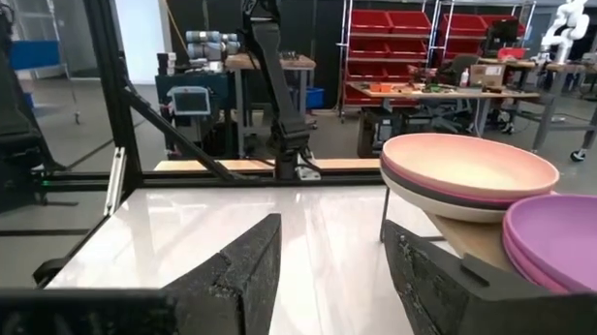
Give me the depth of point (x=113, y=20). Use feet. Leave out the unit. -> 1.9
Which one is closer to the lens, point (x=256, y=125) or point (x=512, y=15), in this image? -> point (x=256, y=125)
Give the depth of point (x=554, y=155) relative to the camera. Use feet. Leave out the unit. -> 9.8
